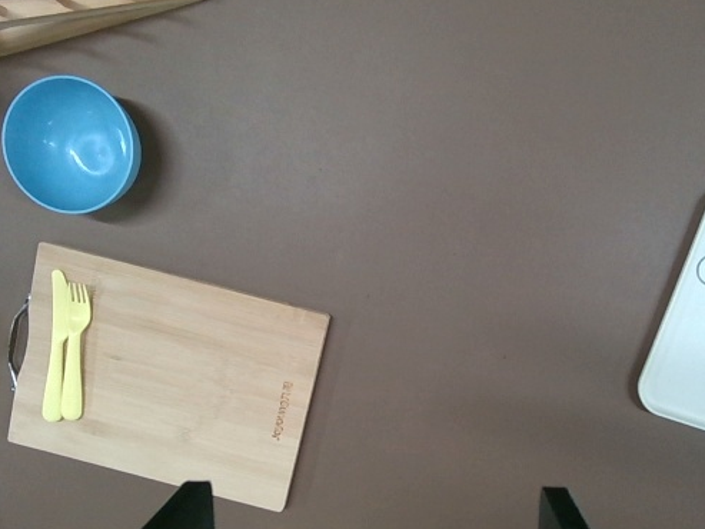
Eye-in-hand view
Looking at the gripper camera image, is the wooden cutting board at (199, 372) narrower than 76 cm? Yes or no?
=> Yes
answer left or right: which way must the wooden cutting board at (199, 372) move to be horizontally centred in the image?
=> right
